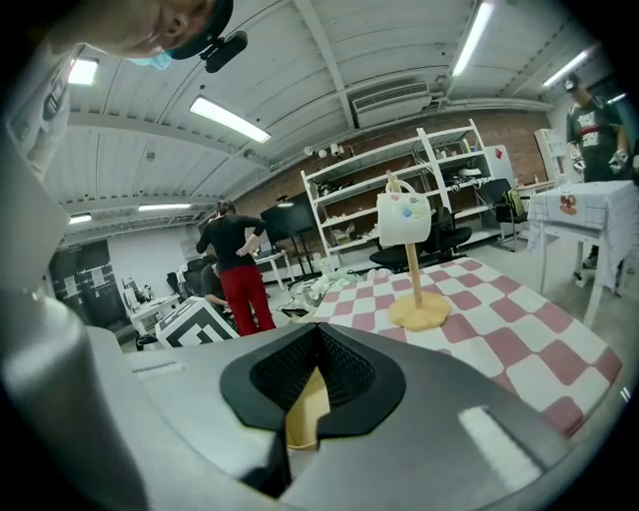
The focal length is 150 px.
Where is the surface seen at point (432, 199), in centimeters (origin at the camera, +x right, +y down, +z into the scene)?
(194.2, -90.3, 217.7)

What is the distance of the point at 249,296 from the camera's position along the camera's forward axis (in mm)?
1266

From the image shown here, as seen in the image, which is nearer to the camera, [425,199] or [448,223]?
[425,199]

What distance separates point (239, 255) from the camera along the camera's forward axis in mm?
1196

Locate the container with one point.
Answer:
(308, 417)

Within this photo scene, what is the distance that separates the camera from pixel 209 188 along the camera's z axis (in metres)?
3.125

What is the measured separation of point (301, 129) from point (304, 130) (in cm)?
7.8

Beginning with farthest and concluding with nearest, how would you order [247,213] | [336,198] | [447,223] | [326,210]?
[247,213], [326,210], [336,198], [447,223]

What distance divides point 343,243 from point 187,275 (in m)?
2.551

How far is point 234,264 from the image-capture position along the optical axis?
3.941 ft

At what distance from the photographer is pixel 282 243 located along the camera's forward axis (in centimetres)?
335.3

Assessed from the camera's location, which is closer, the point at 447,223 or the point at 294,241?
the point at 447,223

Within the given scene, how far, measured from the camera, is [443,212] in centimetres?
150.9

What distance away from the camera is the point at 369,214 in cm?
259.7

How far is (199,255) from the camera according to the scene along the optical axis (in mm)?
4460

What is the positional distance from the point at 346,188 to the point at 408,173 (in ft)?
3.387

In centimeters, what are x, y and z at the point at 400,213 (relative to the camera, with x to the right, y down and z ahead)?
(13.1, -6.2, 22.4)

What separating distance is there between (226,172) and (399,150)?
346.4 centimetres
